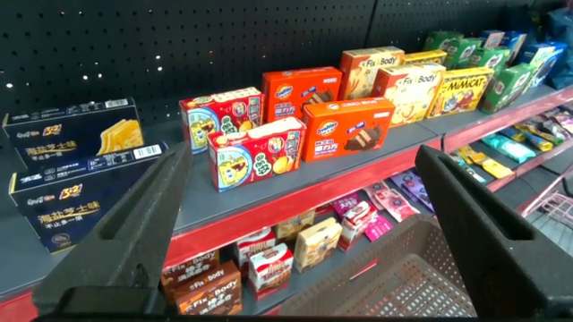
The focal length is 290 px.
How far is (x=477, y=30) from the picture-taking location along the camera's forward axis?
1.02m

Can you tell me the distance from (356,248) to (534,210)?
1576 mm

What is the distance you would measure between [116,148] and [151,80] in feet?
0.51

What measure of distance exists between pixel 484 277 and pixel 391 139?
1.906 feet

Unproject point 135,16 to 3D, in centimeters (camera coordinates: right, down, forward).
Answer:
(-25.4, -24.5, 48.7)

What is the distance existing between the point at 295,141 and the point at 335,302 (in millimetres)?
268

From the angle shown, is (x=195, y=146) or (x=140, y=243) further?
(x=195, y=146)

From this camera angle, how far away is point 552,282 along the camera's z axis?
66 mm

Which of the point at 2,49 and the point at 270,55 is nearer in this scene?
the point at 2,49

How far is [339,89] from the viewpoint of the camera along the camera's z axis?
0.70m

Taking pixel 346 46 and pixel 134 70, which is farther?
pixel 346 46

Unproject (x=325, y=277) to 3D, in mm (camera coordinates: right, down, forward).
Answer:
(60, 178, 445)

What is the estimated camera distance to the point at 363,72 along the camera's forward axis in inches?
26.57

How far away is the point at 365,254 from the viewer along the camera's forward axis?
0.48 m

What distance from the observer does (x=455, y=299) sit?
1.673 feet

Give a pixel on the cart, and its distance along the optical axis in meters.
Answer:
[404,267], 0.552 meters

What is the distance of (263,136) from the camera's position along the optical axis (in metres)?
0.44

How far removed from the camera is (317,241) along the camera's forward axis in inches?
30.13
